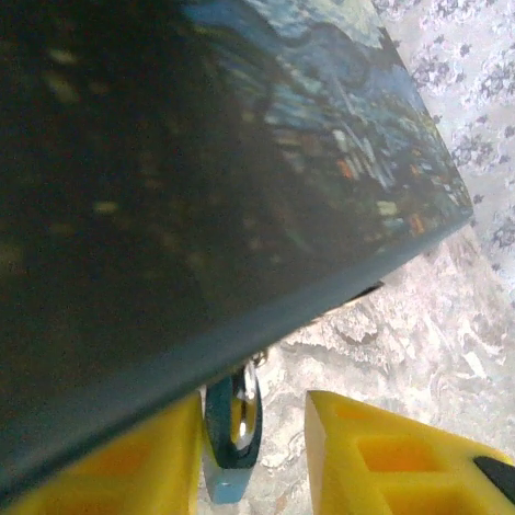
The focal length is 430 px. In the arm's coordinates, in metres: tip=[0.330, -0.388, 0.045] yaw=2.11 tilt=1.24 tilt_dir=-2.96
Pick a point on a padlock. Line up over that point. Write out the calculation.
Padlock: at (230, 445)
Going straight down, the gripper lands at: (252, 414)
Offset right in the picture ≈ -0.007 m
Offset up in the picture ≈ -0.008 m
Picture right, in the arm's axes = (cos(yaw), sin(yaw)) = (cos(2.11), sin(2.11)) = (-0.513, 0.858)
Picture up, in the arm's axes = (-sin(yaw), cos(yaw)) = (-0.858, -0.513)
Move = offset right × picture right + offset up × picture up = -0.007 × (-0.513, 0.858) + (-0.008) × (-0.858, -0.513) = (0.010, -0.002) m
Goal = tip + move = (0.330, -0.388) + (0.010, -0.002) = (0.340, -0.390) m
Distance to move = √(0.010² + (-0.002)²) = 0.010 m
Lined up to begin with (within 0.02 m)? 0.010 < 0.02, so yes
